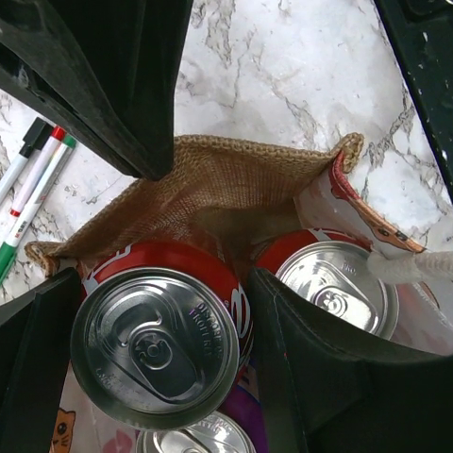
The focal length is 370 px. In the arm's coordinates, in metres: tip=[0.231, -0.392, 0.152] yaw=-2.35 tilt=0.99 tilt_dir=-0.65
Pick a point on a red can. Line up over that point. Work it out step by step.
Red can: at (155, 344)
Where the gripper would land: (163, 277)
Gap right in the picture ≈ 0.006 m, after correcting for the viewing angle (in raw pixels, the point is left of the landing spot)
Gap up in the picture ≈ -0.020 m
Picture right, in the arm's axes = (cos(yaw), sin(yaw)) = (cos(-2.35), sin(-2.35)) = (-0.703, -0.711)
Picture up, in the arm's axes = (-sin(yaw), cos(yaw)) = (0.711, -0.703)
Move = gap right × picture right + gap up × picture up = 0.006 × (-0.703, -0.711) + (-0.020) × (0.711, -0.703) = (-0.018, 0.010) m
New position = tip + move = (0.231, -0.392) + (-0.018, 0.010) = (0.213, -0.382) m
Distance to move = √((-0.018)² + 0.010²) = 0.021 m
Lined up before the move (within 0.02 m)? 0.021 ≥ 0.02, so no
